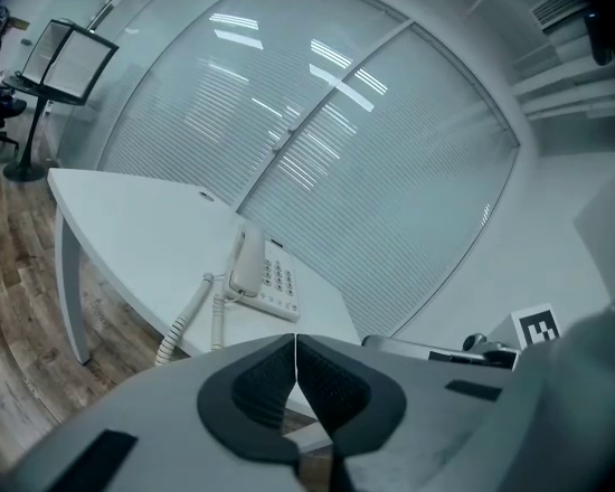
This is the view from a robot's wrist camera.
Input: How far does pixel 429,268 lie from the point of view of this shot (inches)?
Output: 31.7 inches
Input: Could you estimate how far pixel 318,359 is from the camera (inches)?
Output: 3.2 inches
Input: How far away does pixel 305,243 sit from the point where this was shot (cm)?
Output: 77.1 centimetres
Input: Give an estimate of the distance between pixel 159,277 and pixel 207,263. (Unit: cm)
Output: 11.1 centimetres
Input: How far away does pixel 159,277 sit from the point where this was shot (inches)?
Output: 7.0 inches
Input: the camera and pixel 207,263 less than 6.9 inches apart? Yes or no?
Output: no
